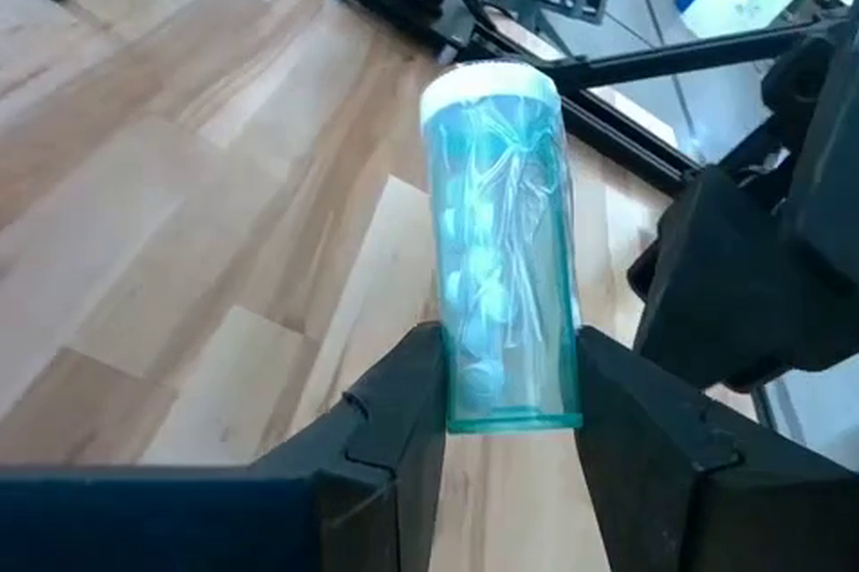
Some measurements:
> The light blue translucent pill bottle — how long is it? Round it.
approximately 7 cm
